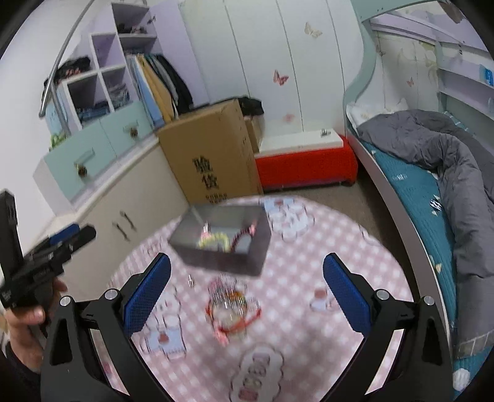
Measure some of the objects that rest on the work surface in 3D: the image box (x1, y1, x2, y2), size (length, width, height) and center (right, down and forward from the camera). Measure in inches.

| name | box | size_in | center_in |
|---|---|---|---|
| gray storage box | [168, 204, 271, 276] | [6.0, 4.0, 2.6] | [-1.7, 2.4, 12.0] |

